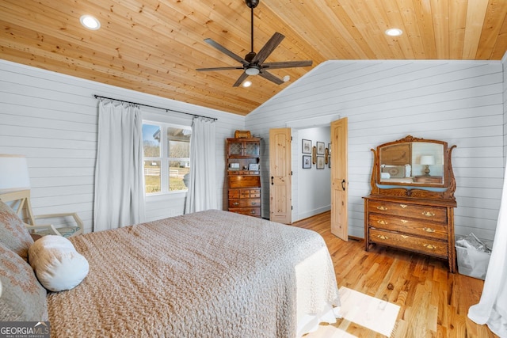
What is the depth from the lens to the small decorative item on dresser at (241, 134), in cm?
490.6
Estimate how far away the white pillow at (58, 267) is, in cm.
102.6
